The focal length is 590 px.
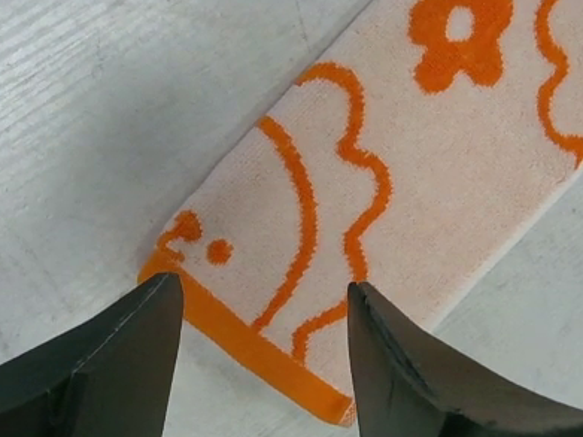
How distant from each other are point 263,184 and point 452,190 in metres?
0.08

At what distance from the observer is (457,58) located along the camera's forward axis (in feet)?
0.78

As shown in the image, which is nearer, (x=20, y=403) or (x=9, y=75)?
(x=20, y=403)

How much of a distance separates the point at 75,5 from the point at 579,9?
0.20 m

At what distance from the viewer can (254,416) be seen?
257 mm

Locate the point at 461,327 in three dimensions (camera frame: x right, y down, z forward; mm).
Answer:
(81, 52, 278)

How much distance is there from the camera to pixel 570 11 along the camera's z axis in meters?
0.25

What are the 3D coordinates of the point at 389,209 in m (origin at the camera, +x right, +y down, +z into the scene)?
(0.041, -0.004, 0.248)

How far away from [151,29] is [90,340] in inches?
5.59

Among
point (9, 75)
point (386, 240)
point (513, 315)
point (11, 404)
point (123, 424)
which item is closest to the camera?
point (11, 404)

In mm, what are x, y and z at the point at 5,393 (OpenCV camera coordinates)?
(-37, 23, 75)

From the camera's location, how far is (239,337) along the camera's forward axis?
9.52 inches

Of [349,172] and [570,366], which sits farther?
[570,366]

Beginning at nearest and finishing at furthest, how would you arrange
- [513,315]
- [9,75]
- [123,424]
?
[123,424]
[9,75]
[513,315]

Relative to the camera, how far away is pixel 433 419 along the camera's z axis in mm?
67

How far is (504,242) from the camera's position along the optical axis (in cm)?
26.7

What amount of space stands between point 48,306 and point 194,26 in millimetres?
118

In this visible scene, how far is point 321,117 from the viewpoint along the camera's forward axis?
231mm

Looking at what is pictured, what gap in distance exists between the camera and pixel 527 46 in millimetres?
245

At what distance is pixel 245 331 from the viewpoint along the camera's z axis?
0.793 ft

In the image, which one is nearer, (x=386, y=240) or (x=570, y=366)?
(x=386, y=240)

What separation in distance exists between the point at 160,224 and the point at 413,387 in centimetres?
16.1

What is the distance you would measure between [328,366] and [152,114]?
13.0cm
